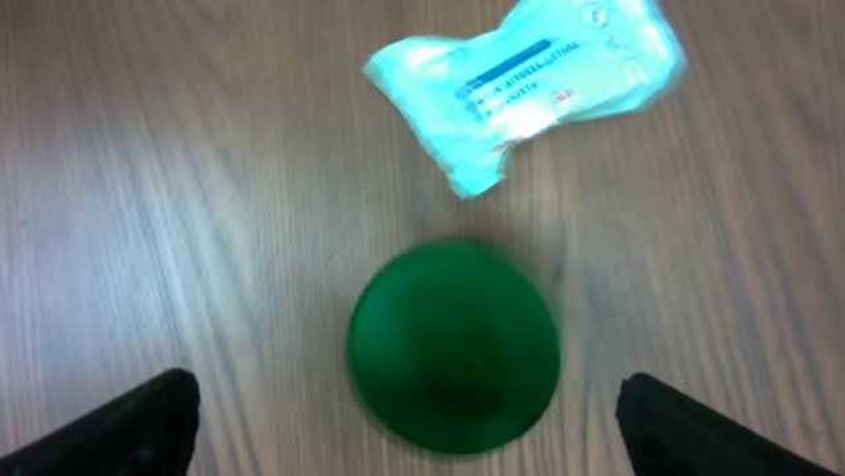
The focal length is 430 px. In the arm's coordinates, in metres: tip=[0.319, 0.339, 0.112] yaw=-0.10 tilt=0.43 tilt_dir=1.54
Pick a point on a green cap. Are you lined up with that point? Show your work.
Green cap: at (453, 347)
Spot straight below the gripper: (421, 353)
Offset right in the image ≈ 0.009 m
Offset up in the image ≈ 0.002 m
Image right, in the arm's axes = (cos(yaw), sin(yaw)) = (cos(-0.10), sin(-0.10)) = (0.995, -0.100)
Image up, in the arm's axes = (-sin(yaw), cos(yaw)) = (0.100, 0.995)
Move = offset right × image right + offset up × image up = 0.009 × (0.995, -0.100) + 0.002 × (0.100, 0.995) = (0.009, 0.001) m
New position = tip + move = (0.319, 0.339) + (0.009, 0.001) = (0.328, 0.340) m
Length of the move = √(0.009² + 0.001²) = 0.009 m
Lined up (within 0.02 m)? 0.009 < 0.02, so yes
